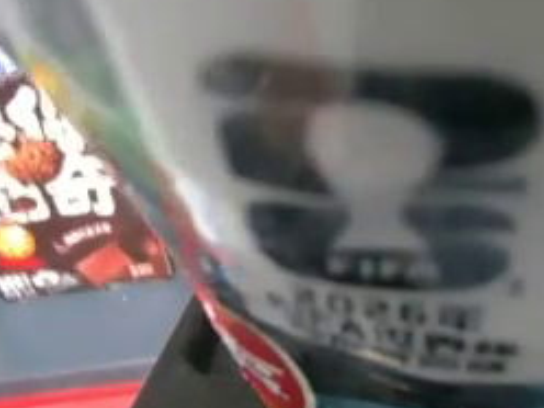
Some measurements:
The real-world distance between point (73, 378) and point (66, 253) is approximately 6.1 centimeters.
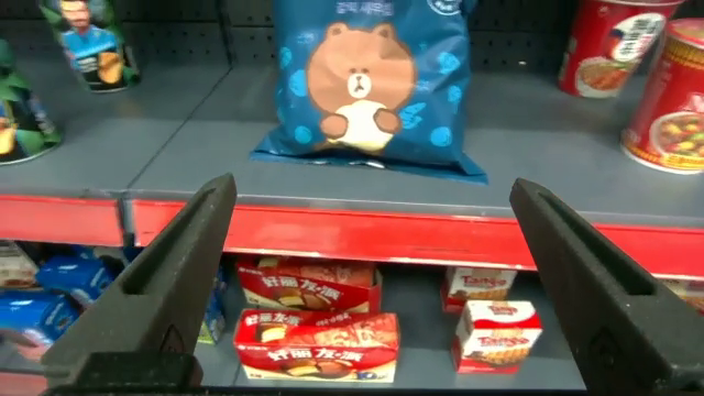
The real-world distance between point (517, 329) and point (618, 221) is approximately 29.8 centimeters.
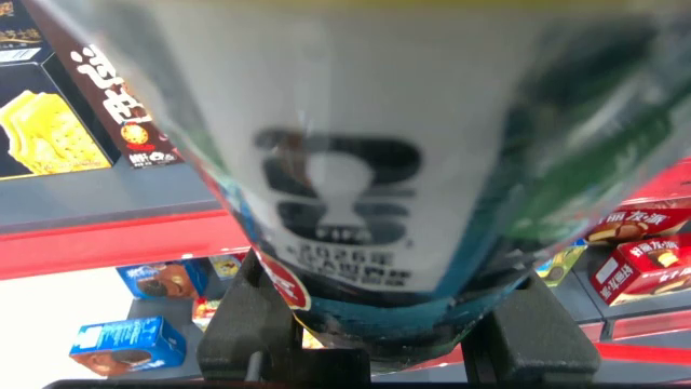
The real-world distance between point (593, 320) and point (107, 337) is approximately 82.1 centimeters.
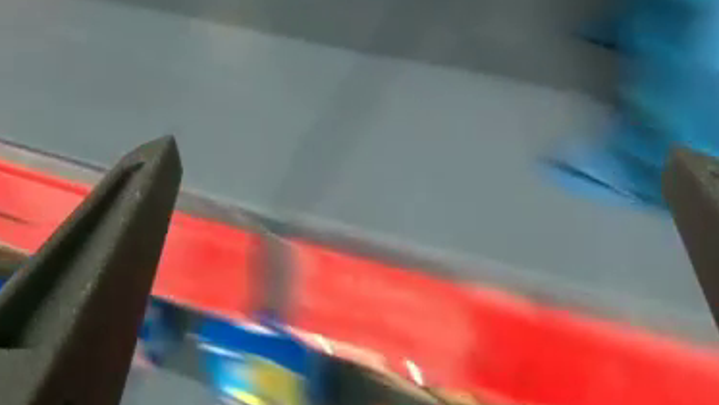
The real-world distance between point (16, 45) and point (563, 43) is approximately 31.2 centimeters.
